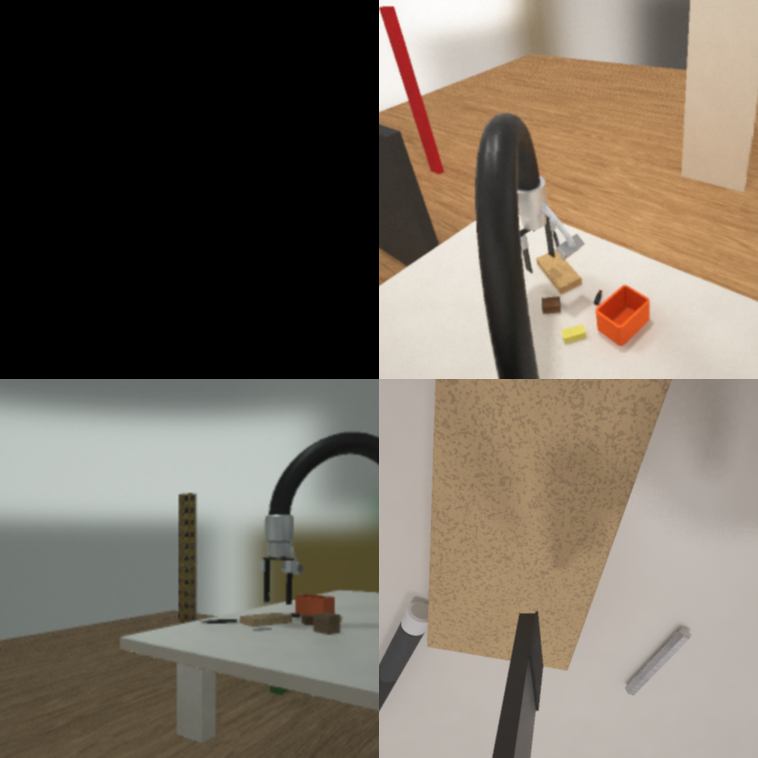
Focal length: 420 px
<question>Estimate the camera's range to the marker at (394, 661). I need it in cm. Round it.</question>
<answer>It's roughly 20 cm from the lens.</answer>
<question>Is the box at (532, 488) or is pixel (645, 629) the farther one from the camera?</question>
<answer>My answer is pixel (645, 629).</answer>
<question>How far off is pixel (752, 685) from whoever took this picture (cm)? Round it.</question>
<answer>22 cm from the camera.</answer>
<question>What's the distance from my viewpoint to pixel (665, 448) (cm)? Round it.</question>
<answer>Looks like 14 cm.</answer>
